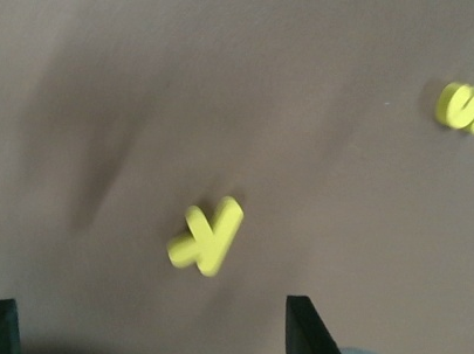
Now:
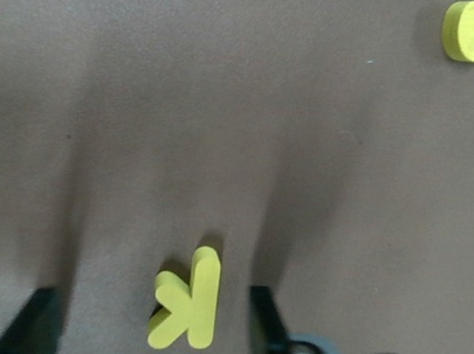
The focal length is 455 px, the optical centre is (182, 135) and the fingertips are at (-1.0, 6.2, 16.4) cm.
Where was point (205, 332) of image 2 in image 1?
[214, 262]
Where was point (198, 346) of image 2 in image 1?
[204, 271]
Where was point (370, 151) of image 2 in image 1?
[368, 165]
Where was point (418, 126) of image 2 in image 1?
[403, 160]
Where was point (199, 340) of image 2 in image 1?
[206, 267]
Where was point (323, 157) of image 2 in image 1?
[335, 160]
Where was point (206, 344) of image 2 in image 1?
[212, 271]
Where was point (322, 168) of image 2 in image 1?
[331, 168]
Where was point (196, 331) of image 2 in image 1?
[207, 259]
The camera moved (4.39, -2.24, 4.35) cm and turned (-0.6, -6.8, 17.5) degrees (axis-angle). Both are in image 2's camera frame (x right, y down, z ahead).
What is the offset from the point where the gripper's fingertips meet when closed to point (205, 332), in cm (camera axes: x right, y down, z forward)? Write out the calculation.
Same point in image 1: (214, 262)
Lens distortion: small
Without the rotation = (214, 262) rotated by (0.6, 6.8, -17.5) degrees = (305, 235)
Parallax in x = 305 − 205 = 100 px
Pixels from centre = 305 − 182 = 123 px
Depth = (focal length × move right − pixels from centre × move ahead) ÷ parallax = (455 × 4.39 − 123 × 4.35) ÷ 100 = (1997.45 − 535.05) ÷ 100 = 1462.4 ÷ 100 = 14.6 cm
Right of the camera = (x − centre x) × depth ÷ focal length = (205 − 182) × 14.6 ÷ 455 = 0.7 cm
Down from the camera = (y − centre y) × depth ÷ focal length = (332 − 135) × 14.6 ÷ 455 = 6.3 cm
From the fingertips = (right, down, depth) − fingertips = (0.7, 6.3, 14.6) − (-1.0, 6.2, 16.4) = (1.7, 0.1, -1.8) cm
Is that point where the fingertips would close? yes
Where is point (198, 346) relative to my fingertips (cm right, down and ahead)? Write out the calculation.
Same point in image 1: (204, 271)
Lens distortion: small
Without the rotation = (204, 271) rotated by (0.6, 6.8, -17.5) degrees = (298, 247)
Parallax in x = 298 − 198 = 100 px
Pixels from centre = 298 − 182 = 116 px
Depth = (focal length × move right − pixels from centre × move ahead) ÷ parallax = (455 × 4.39 − 116 × 4.35) ÷ 100 = (1997.45 − 504.6) ÷ 100 = 1492.85 ÷ 100 = 14.9 cm
Right of the camera = (x − centre x) × depth ÷ focal length = (198 − 182) × 14.9 ÷ 455 = 0.5 cm
Down from the camera = (y − centre y) × depth ÷ focal length = (346 − 135) × 14.9 ÷ 455 = 6.9 cm
From the fingertips = (right, down, depth) − fingertips = (0.5, 6.9, 14.9) − (-1.0, 6.2, 16.4) = (1.5, 0.7, -1.5) cm
Is that point where the fingertips would close? yes
